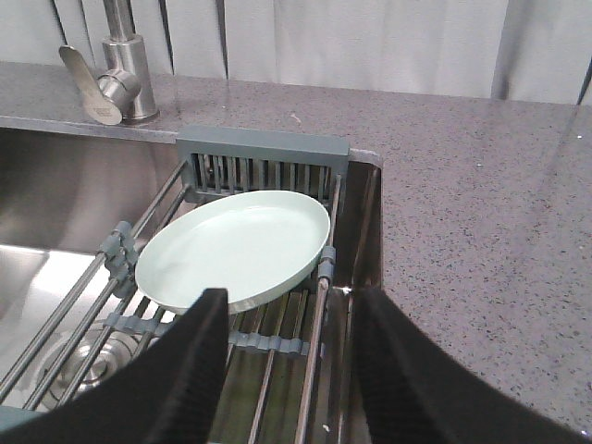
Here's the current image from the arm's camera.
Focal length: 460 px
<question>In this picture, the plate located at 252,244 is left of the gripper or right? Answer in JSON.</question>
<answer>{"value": "left"}</answer>
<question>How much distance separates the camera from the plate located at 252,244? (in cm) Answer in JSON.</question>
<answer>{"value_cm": 45.0}</answer>
